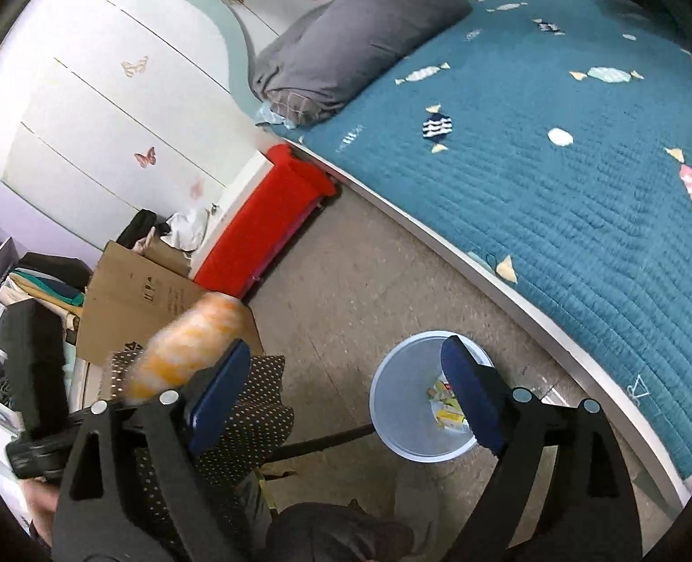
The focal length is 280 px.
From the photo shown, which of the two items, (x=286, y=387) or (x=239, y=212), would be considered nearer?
(x=286, y=387)

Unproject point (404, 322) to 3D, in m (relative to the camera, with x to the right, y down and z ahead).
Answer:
(0.181, 0.129, 0.832)

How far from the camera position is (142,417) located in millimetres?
57

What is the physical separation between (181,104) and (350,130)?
3.279ft

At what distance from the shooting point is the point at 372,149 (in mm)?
554

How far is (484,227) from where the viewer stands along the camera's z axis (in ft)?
1.047

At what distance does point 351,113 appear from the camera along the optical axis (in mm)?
694

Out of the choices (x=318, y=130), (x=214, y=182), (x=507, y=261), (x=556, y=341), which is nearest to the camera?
(x=556, y=341)

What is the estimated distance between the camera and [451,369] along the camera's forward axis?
4.13 inches

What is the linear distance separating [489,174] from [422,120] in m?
0.239

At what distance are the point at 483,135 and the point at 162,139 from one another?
1.415 meters

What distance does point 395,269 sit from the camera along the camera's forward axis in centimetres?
93.3

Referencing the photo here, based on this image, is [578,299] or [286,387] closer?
[578,299]

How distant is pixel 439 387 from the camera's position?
0.626 meters

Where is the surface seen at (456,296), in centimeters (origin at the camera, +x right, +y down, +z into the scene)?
(31.9, 4.6, 75.2)

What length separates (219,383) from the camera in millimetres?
81

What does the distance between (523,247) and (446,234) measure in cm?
12.0

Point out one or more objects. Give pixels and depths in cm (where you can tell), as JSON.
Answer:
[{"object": "white wall", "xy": [99, 104]}, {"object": "bed", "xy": [545, 148], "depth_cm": 28.5}, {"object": "red box", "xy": [264, 224], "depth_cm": 120.4}, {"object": "cardboard box", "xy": [135, 304], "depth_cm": 77.7}, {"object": "bag", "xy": [188, 349], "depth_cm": 16.6}, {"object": "bin", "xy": [402, 393], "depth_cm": 57.9}]
